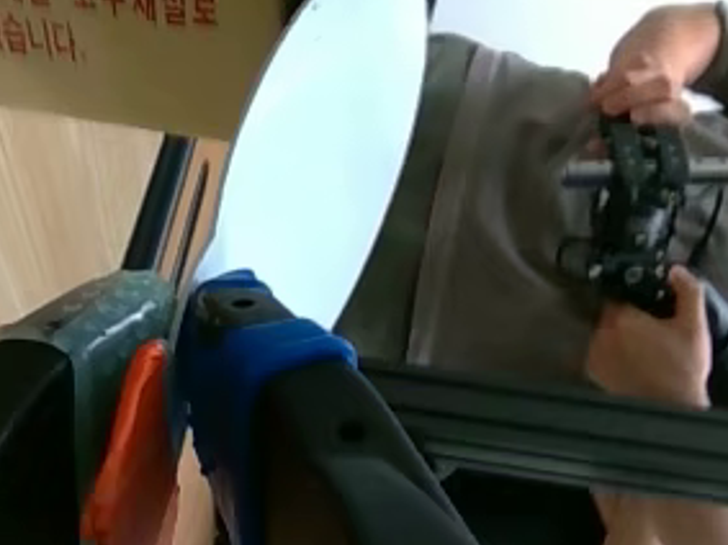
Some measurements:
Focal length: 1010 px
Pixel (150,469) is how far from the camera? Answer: Close to 106 mm.
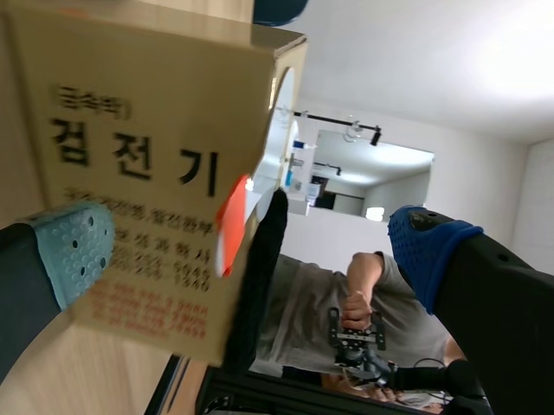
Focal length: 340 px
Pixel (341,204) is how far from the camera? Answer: Close to 3046 mm.
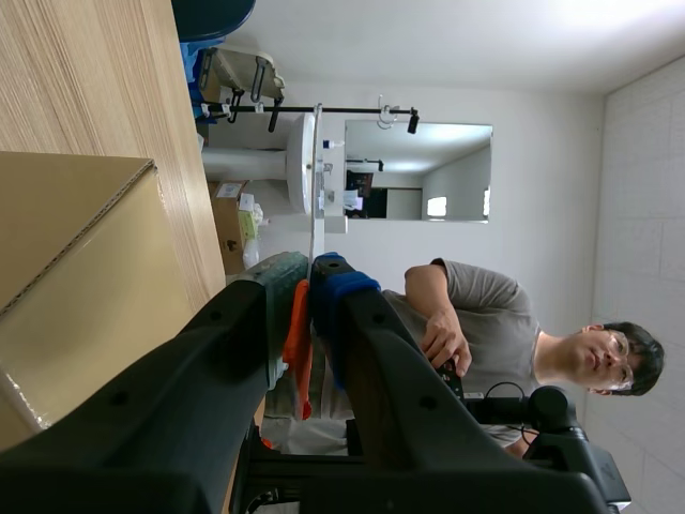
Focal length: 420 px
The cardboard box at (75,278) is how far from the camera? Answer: Close to 126 mm.
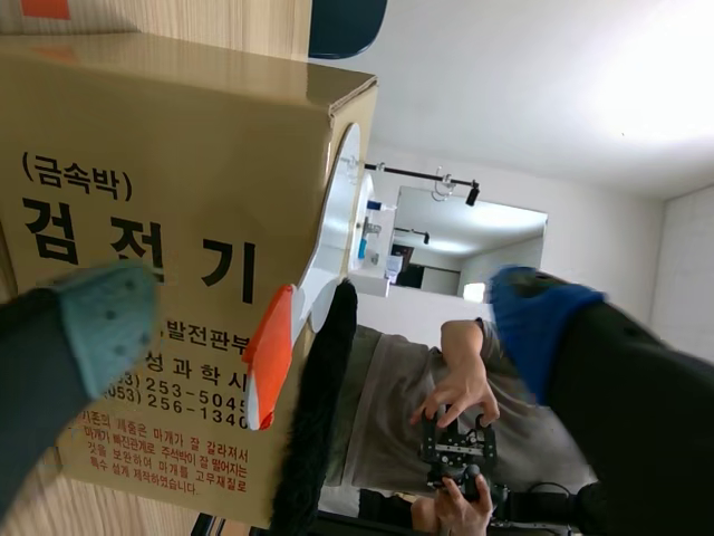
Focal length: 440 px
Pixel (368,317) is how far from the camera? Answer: Close to 2498 mm.
